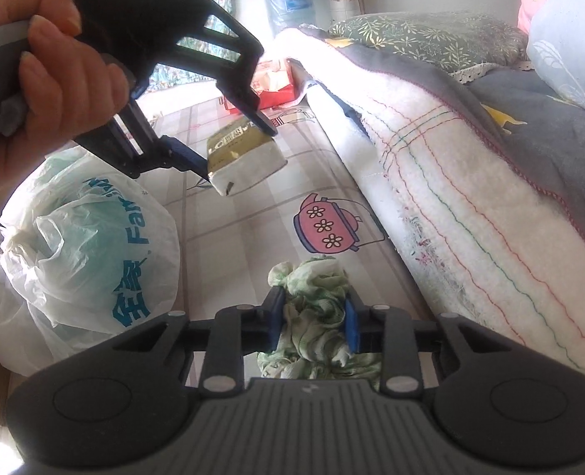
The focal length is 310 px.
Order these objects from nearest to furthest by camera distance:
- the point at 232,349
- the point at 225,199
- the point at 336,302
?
the point at 232,349
the point at 336,302
the point at 225,199

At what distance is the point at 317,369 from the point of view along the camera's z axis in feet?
0.379

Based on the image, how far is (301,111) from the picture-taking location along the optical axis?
426mm

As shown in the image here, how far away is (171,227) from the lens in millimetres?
272

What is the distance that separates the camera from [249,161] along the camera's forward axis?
0.715 feet

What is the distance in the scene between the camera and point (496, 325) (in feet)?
0.397

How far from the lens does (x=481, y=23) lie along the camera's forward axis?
17.30 inches

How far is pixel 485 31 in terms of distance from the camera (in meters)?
0.414

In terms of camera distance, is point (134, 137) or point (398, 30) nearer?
point (134, 137)

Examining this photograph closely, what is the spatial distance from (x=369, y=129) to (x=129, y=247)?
237mm

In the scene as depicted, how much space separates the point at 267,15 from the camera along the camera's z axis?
54.90 inches

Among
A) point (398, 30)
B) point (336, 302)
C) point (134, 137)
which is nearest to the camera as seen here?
point (336, 302)

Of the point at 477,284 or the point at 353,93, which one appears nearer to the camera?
the point at 477,284

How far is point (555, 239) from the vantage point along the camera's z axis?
0.416ft

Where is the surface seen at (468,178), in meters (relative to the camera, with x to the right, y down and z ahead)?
(0.109, -0.036, 0.169)

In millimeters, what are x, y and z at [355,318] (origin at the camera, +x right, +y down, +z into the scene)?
(20, 26, 97)

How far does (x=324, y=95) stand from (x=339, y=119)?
0.072 m

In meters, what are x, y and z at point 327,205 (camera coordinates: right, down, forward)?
(0.029, -0.027, 0.261)

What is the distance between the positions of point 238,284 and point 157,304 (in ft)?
0.206

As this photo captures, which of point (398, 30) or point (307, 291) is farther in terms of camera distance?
point (398, 30)

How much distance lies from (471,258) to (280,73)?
41.3 centimetres

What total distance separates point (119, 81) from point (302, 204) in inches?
7.22

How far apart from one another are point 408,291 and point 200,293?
148mm
